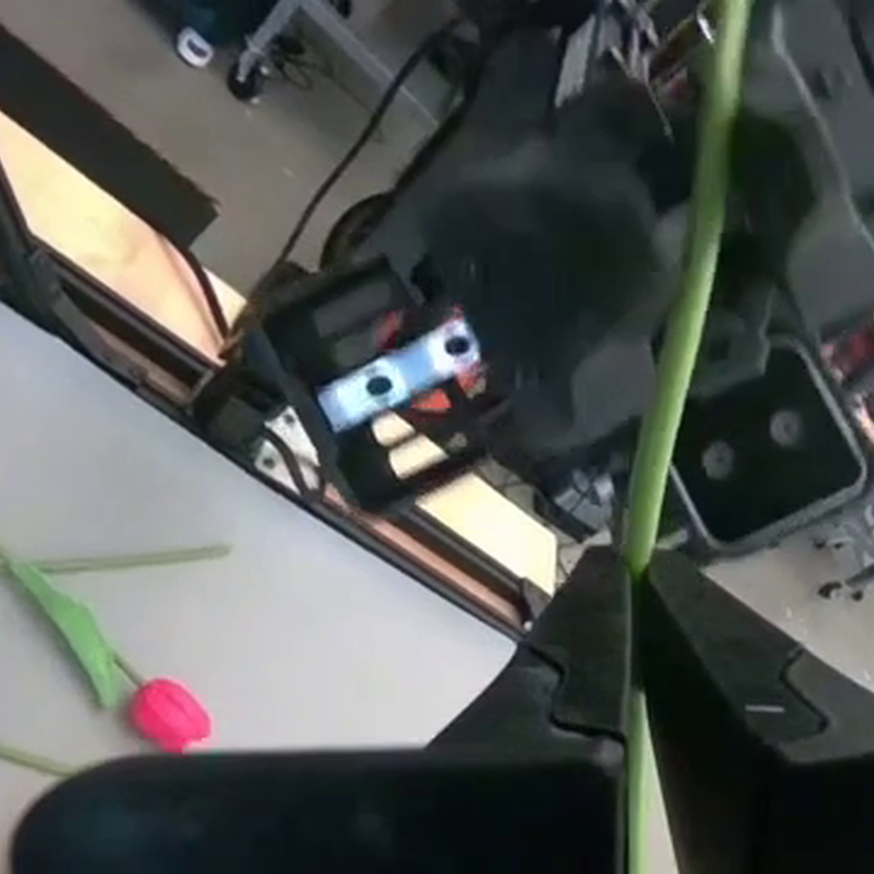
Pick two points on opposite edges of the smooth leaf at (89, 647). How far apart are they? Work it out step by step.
Actual size ≈ 8.7 cm
Edge pixels: (36, 569), (120, 694)
Size in the image = √((120 − 36)² + (694 − 569)²) = 151 px
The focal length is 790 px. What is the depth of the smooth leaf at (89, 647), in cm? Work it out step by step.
Depth = focal length × actual size ÷ size in the image = 790 × 8.7 ÷ 151 = 45.5 cm
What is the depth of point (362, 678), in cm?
58.9
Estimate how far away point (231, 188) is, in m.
2.12
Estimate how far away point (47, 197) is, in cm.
59.2
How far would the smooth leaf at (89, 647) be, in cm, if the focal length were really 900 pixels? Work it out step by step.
Depth = focal length × actual size ÷ size in the image = 900 × 8.7 ÷ 151 = 51.9 cm
